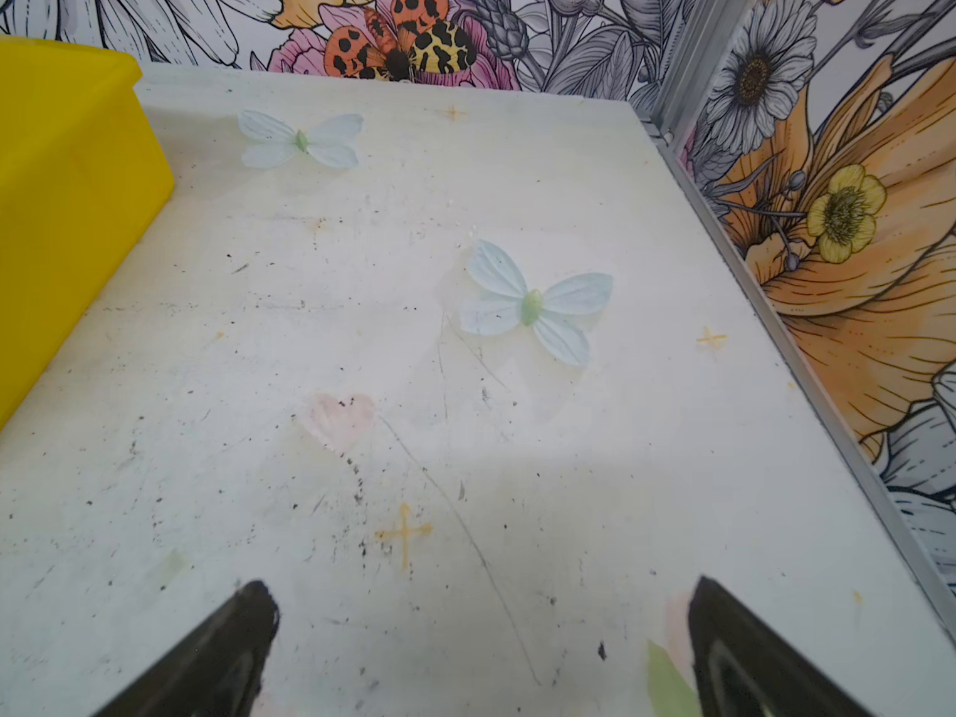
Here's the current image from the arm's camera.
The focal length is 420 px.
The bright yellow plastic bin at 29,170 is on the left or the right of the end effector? left
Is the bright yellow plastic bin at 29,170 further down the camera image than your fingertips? no
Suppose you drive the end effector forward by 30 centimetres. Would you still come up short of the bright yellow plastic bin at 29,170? no
